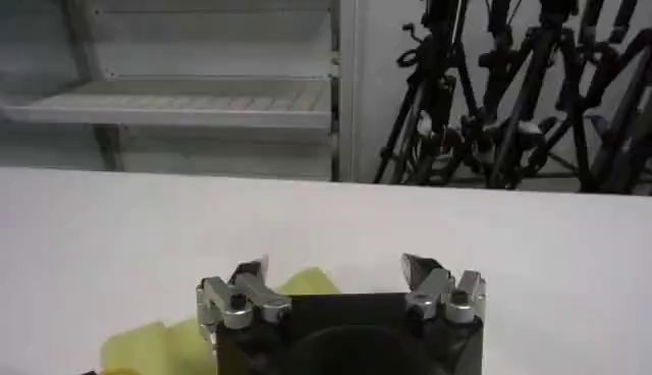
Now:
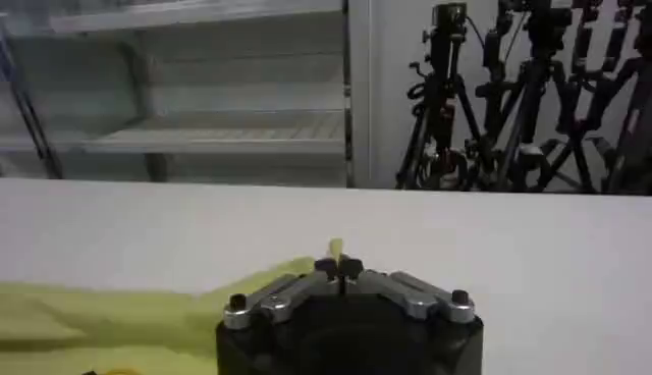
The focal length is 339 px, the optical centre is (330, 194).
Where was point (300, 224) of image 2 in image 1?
[288, 239]
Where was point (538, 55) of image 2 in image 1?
[548, 21]
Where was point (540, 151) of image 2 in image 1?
[538, 130]
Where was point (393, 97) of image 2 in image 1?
[381, 63]
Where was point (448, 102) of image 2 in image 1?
[448, 72]
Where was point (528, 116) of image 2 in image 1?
[530, 91]
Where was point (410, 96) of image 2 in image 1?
[400, 63]
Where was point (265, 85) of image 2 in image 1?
[234, 45]
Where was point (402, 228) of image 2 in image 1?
[431, 246]
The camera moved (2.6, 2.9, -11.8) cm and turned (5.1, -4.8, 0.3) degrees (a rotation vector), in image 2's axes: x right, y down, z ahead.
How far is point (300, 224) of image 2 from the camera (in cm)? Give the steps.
In image 1: (288, 239)
Lens distortion: small
With the camera's turn undone = (288, 239) rotated by (-5.1, 4.8, -0.3) degrees = (317, 270)
Shift in y = 270 - 224 = 46 px
Pixels from centre = 270 - 194 = 76 px
Depth = (focal length * move down - pixels from centre * move ahead) / shift = (339 * 2.9 - 76 * (-11.8)) / 46 = (983.1 - (-896.8)) / 46 = 1879.9 / 46 = 40.9 cm
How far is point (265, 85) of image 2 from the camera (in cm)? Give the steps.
In image 1: (234, 45)
Lens distortion: small
With the camera's turn undone = (234, 45) rotated by (-5.1, 4.8, -0.3) degrees = (266, 83)
Shift in y = 83 - 85 = -2 px, too small to triangulate
Depth ~ 127.0 cm
